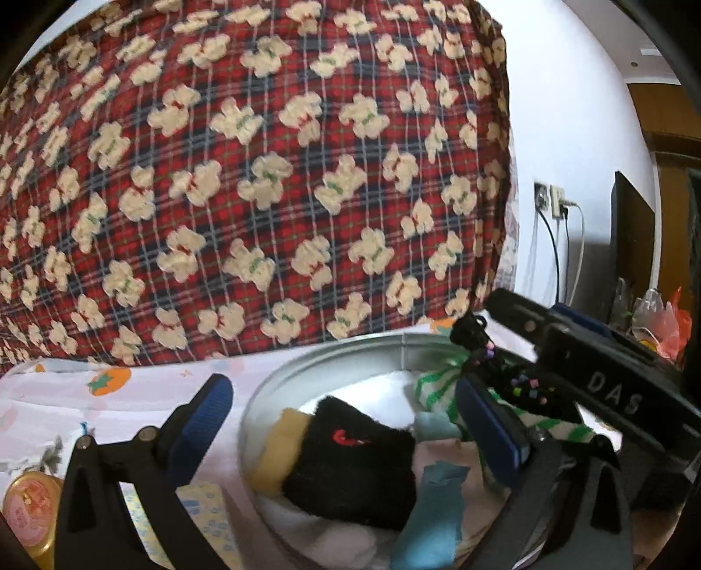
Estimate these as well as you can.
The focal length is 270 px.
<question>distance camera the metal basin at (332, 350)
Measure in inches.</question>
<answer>Looks like 11.4 inches.</answer>
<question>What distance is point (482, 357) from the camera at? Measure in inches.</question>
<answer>About 8.2 inches from the camera.</answer>
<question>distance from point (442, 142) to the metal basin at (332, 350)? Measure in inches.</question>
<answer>Approximately 15.6 inches.</answer>
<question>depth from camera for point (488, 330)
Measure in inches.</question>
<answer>Estimated at 17.0 inches.</answer>
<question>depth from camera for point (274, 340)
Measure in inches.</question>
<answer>That's 16.3 inches.</answer>
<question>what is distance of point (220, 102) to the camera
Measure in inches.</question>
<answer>The depth is 10.3 inches.</answer>
